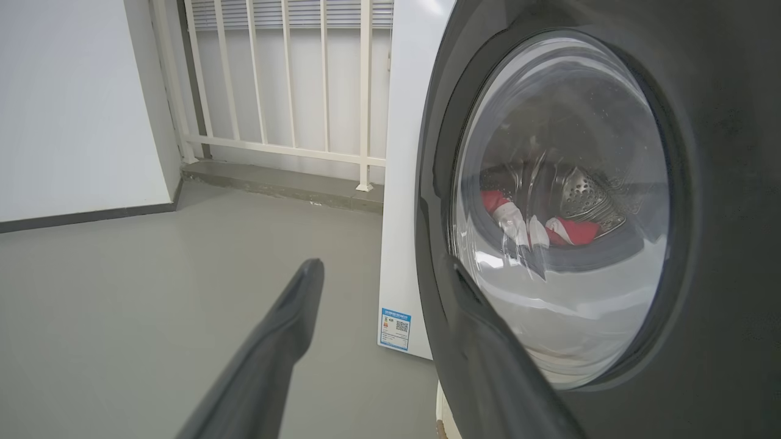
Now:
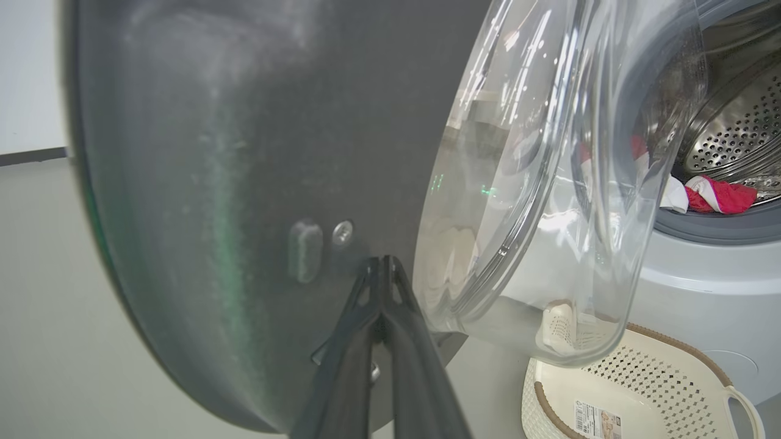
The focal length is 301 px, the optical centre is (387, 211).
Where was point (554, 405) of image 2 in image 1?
out of view
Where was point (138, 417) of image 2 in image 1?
out of view
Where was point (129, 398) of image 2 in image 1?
out of view
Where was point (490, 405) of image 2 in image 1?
out of view
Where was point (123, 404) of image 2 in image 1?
out of view
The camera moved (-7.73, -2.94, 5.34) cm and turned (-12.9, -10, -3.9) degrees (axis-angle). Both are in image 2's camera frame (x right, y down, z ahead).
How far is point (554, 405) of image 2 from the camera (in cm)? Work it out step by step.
In image 1: out of view, so can't triangulate
Estimated depth ≈ 47.6 cm
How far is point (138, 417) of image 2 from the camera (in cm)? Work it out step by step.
In image 1: out of view, so can't triangulate
Estimated depth ≈ 41.4 cm
